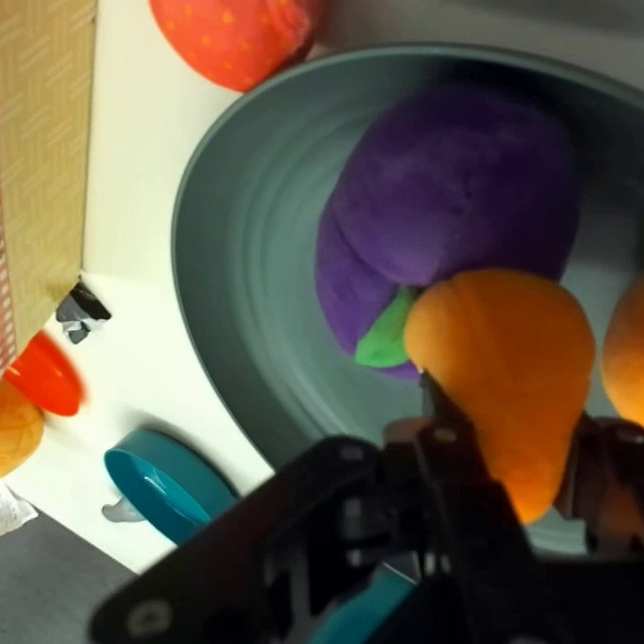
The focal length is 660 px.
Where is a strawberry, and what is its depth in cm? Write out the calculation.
Location: (230, 37)
Edge pixels: (172, 46), (310, 46)
Apparent size = 310 − 172 = 138 px
Physical size ≈ 3.7 cm
Depth = focal length × physical size / apparent size = 660 × 3.7 / 138 = 17.7 cm
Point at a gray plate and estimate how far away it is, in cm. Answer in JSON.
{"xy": [275, 349], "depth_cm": 29.3}
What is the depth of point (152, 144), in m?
0.278
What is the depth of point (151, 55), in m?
0.247
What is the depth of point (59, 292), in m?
0.354
